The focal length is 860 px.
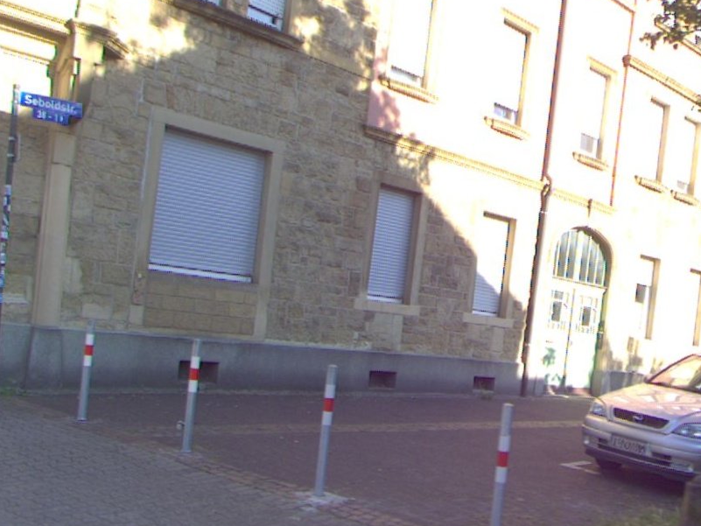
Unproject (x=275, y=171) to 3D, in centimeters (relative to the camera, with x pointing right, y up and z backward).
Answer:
(-100, 122, -1299)

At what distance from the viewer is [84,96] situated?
10.9 meters

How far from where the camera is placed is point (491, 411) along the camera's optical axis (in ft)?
45.3

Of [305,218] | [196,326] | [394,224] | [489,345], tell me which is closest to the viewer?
[196,326]

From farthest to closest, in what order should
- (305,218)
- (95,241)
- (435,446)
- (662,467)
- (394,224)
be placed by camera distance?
(394,224)
(305,218)
(95,241)
(435,446)
(662,467)

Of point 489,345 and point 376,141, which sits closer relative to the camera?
point 376,141

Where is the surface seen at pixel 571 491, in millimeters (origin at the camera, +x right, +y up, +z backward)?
(2154, -2156, -8149)

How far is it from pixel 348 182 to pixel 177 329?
3.44 meters

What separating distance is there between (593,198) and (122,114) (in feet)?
32.2

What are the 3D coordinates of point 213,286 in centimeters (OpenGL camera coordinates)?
(-179, -33, -1242)

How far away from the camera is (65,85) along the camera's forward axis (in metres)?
10.9

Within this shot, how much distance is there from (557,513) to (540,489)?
0.93m

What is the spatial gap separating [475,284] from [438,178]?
6.66 feet

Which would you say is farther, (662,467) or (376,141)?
(376,141)

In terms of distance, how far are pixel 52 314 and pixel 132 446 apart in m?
3.19

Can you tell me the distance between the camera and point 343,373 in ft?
45.0

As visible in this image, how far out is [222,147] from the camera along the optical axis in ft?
41.5

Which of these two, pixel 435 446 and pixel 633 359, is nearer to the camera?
pixel 435 446

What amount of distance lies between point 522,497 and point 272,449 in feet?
8.63

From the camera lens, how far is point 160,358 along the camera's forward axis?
39.3 ft

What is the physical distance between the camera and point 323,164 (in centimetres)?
1343

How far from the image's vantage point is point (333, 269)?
13.6m

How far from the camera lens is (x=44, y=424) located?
367 inches
